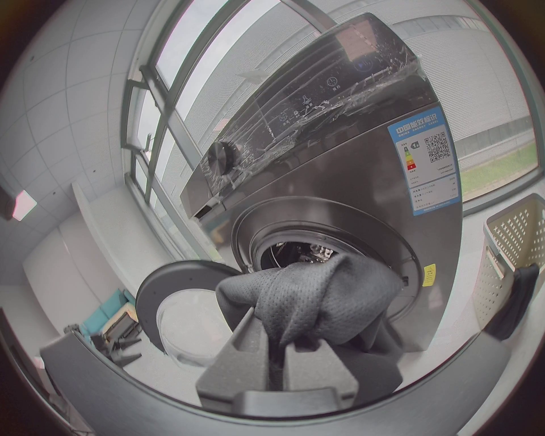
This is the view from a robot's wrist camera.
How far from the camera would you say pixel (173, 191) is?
The camera is 210.2 cm from pixel (173, 191).
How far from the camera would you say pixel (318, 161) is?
The camera is 17.0 cm from pixel (318, 161).
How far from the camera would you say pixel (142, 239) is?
The camera is 278.7 cm from pixel (142, 239).
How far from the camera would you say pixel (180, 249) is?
The camera is 319.8 cm from pixel (180, 249).
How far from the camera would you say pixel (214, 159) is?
The camera is 23.8 cm from pixel (214, 159).
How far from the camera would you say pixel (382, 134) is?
The camera is 11.9 cm from pixel (382, 134).
